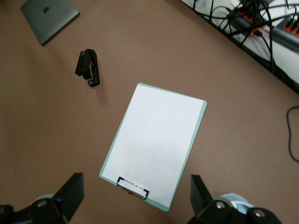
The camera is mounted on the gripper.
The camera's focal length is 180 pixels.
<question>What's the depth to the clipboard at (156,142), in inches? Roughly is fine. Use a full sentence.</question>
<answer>The estimated depth of the clipboard at (156,142) from the camera is 20 in.</answer>
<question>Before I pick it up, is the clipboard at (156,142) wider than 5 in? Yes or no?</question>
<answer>yes</answer>
